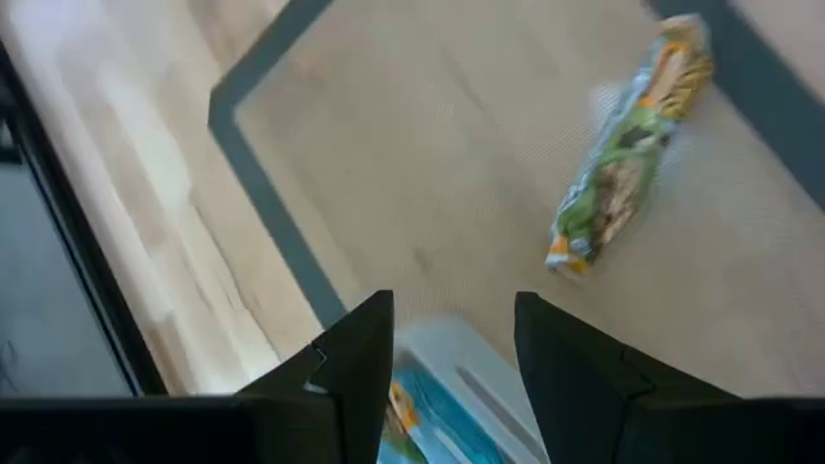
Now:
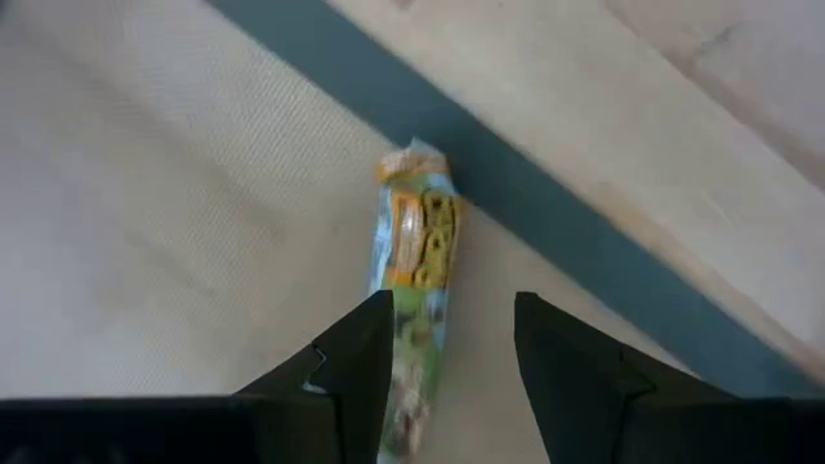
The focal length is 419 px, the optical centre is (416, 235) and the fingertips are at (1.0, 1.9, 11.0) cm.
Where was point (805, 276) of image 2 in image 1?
out of view
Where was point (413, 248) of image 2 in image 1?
[668, 83]
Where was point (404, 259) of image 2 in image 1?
[657, 91]
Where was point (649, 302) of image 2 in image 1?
out of view
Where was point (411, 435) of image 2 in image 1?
[609, 228]
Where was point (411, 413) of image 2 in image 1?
[614, 213]
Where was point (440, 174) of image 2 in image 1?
[705, 42]
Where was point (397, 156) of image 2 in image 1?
[679, 19]
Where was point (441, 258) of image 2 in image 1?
[686, 96]
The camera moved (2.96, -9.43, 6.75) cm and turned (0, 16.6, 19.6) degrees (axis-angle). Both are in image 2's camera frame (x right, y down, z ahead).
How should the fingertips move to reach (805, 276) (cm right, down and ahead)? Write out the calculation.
In image 1: out of view, so can't triangulate
Depth by eye: about 15.5 cm
Right of the camera: about 14.6 cm
Down from the camera: about 1.5 cm
From the fingertips = (right, down, depth) - fingertips = (14.6, 1.5, 15.5) - (1.0, 1.9, 11.0) = (13.6, -0.4, 4.5) cm
If I closed now, would that point be between the fingertips? no
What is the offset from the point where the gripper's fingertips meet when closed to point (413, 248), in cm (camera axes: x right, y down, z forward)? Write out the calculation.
In image 1: (668, 83)
Lens distortion: small
Corrected for the turn = (668, 83) rotated by (0, -16.6, -19.6) degrees = (470, 49)
Disparity in y = 49 - 248 = -199 px
Pixels from centre = 49 - 235 = -186 px
Depth = (focal length * move down - pixels from centre * move ahead) / disparity = (419 * (-9.43) - (-186) * 6.75) / (-199) = (-3951.17 - (-1255.5)) / (-199) = -2695.67 / (-199) = 13.5 cm
Right of the camera = (x - centre x) * depth / focal length = (413 - 416) * 13.5 / 419 = -0.1 cm
Down from the camera = (y - centre y) * depth / focal length = (248 - 235) * 13.5 / 419 = 0.4 cm
From the fingertips = (right, down, depth) - fingertips = (-0.1, 0.4, 13.5) - (1.0, 1.9, 11.0) = (-1.1, -1.5, 2.5) cm
If I closed now, would that point be between the fingertips? no
